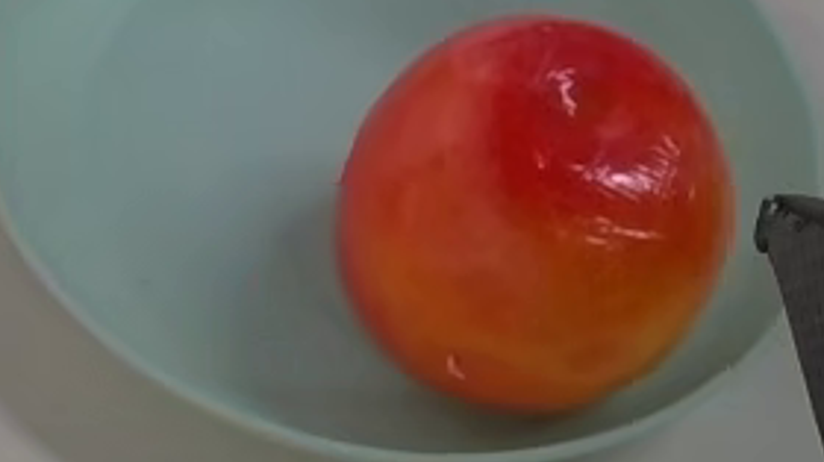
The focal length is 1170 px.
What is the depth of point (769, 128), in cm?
27.3
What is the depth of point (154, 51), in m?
0.285
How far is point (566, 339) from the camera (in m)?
0.204
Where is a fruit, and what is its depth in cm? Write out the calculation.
Position in the image: (531, 213)
Opposite edges: (392, 356), (675, 73)
Size in pixels = √((675 − 392)² + (356 − 73)²) = 400 px
True size ≈ 7.4 cm
Depth = focal length × true size / size in pixels = 1170 × 7.4 / 400 = 21.6 cm
